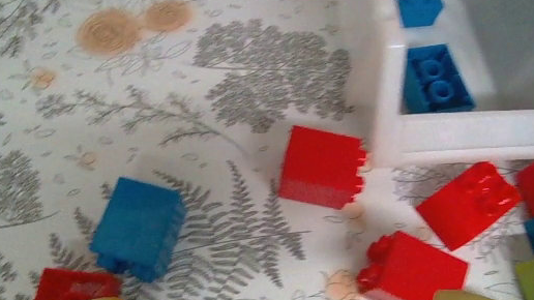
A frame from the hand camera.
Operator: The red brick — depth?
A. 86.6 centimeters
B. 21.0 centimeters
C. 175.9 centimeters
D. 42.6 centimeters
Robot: B
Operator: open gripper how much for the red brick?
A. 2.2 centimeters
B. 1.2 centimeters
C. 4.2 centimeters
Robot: C
